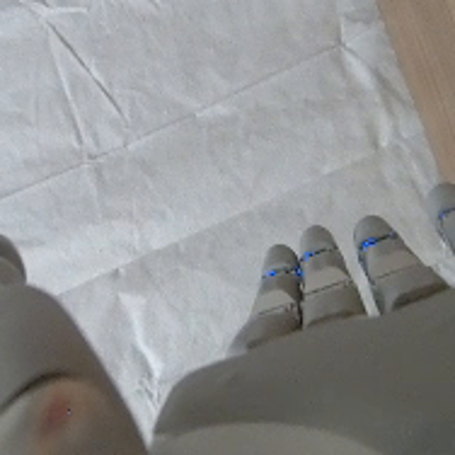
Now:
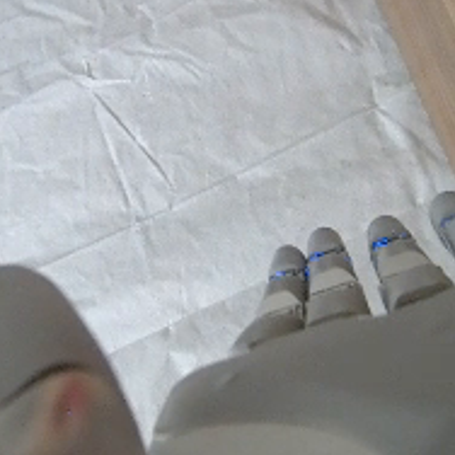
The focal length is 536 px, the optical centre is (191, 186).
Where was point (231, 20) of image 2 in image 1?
out of view
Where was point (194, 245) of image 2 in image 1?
[148, 185]
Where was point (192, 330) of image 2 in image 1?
[143, 272]
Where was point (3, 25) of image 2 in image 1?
out of view
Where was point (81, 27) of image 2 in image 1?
out of view
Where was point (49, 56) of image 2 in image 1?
out of view
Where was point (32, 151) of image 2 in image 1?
out of view
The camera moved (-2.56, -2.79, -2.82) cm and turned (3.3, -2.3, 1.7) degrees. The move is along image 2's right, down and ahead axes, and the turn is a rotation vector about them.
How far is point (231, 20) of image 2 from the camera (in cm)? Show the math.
Same point in image 1: out of view, so can't triangulate
Depth by eye ≈ 63.1 cm
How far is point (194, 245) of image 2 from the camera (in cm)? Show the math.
Same point in image 1: (148, 185)
Lens distortion: small, but non-square pixels can throw off triangulation
Depth by eye ≈ 59.1 cm
